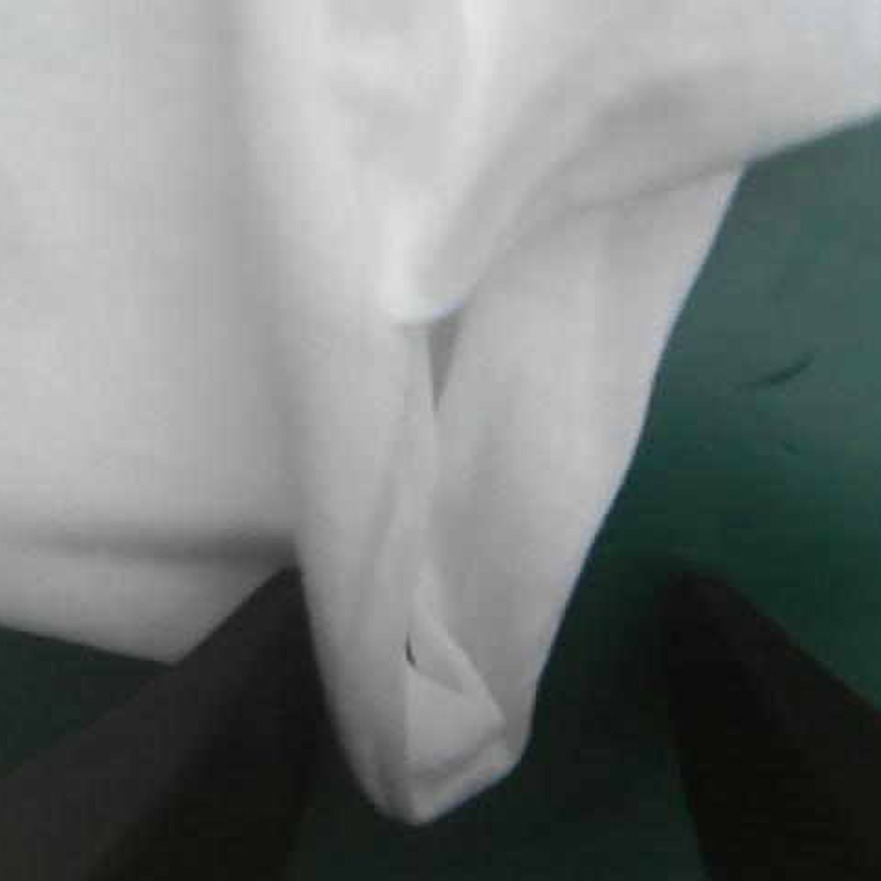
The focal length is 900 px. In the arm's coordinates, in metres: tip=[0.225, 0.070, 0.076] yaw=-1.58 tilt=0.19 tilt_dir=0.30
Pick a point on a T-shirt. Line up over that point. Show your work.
T-shirt: pixel (456, 696)
Spot straight below the gripper: (500, 636)
Offset right in the picture: about -0.005 m
Offset up in the picture: about -0.001 m
Picture right, in the arm's axes = (cos(yaw), sin(yaw)) = (cos(-1.58), sin(-1.58)) = (-0.009, -1.000)
Picture up, in the arm's axes = (-sin(yaw), cos(yaw)) = (1.000, -0.009)
Move = offset right * picture right + offset up * picture up = -0.005 * (-0.009, -1.000) + (-0.001) * (1.000, -0.009) = (-0.001, 0.005) m
Target = tip + move = (0.225, 0.070) + (-0.001, 0.005) = (0.224, 0.075) m
Length of the move = sqrt((-0.001)^2 + 0.005^2) = 0.005 m
Already lined up (within 0.02 m)? 0.005 < 0.02, so yes
